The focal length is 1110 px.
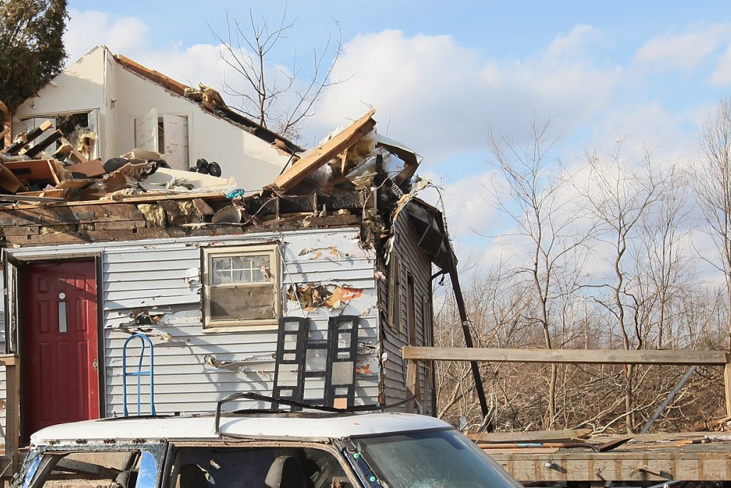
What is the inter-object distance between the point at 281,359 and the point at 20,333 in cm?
318

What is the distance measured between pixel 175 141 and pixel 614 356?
934cm

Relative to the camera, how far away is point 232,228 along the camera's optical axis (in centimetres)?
1247

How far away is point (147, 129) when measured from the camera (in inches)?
684

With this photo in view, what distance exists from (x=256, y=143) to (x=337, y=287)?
6.15 metres

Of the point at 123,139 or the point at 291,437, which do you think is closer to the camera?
the point at 291,437

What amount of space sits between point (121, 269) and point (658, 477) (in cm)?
642

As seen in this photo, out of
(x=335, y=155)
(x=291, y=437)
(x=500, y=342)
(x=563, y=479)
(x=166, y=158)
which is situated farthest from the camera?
(x=500, y=342)

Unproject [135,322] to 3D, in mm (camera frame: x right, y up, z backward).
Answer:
(-2646, -893, -12503)

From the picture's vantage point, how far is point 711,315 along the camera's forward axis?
26497mm

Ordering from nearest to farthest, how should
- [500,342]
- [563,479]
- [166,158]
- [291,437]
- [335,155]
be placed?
[291,437], [563,479], [335,155], [166,158], [500,342]

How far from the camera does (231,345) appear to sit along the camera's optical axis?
1236 centimetres

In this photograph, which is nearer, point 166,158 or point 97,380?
point 97,380

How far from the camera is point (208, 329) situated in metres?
12.4

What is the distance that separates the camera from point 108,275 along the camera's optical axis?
1261 centimetres

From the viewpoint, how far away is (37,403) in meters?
12.7

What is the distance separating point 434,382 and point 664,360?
4.61m

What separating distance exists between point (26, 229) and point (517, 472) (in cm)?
656

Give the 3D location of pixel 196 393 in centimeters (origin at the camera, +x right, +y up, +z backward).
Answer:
(-192, -169, -1231)

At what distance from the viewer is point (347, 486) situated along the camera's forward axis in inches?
191

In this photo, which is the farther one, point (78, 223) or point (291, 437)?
point (78, 223)

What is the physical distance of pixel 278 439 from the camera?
471 centimetres

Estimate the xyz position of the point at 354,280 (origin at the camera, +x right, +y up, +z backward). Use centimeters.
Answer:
(-13, -41, -1223)
